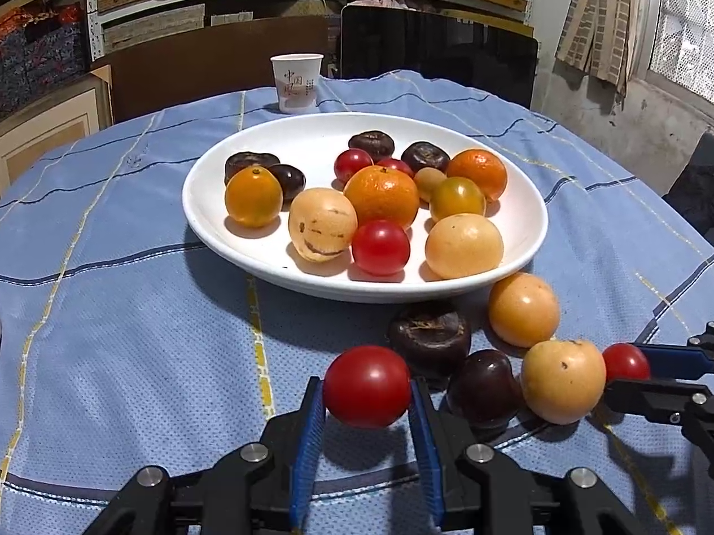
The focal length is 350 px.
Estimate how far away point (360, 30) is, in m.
0.972
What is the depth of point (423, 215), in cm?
23.8
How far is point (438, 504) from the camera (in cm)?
6.7
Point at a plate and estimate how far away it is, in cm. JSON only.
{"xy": [235, 253], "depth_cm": 15.1}
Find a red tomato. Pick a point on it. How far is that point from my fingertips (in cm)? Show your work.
Where the fingertips would meet: at (364, 393), depth ≈ 13.1 cm
Red tomato: at (368, 385), depth ≈ 10.6 cm
Forward = object depth - fingertip depth = 10.6 - 13.1 = -2.5 cm
Right of the fingertips ≈ 0.1 cm
Down from the fingertips ≈ -0.9 cm
Total distance = √(forward² + right² + down²) = √((-2.5)² + 0.1² + (-0.9)²) = 2.7 cm
